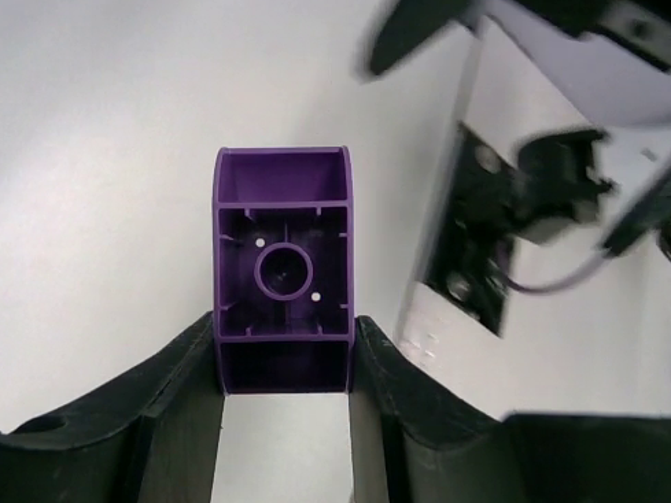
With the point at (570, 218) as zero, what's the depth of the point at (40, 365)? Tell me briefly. Roughly -0.152 m.
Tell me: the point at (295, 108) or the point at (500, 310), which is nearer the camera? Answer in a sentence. Pretty sure it's the point at (295, 108).
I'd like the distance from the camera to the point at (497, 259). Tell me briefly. Somewhere near 0.587 m.
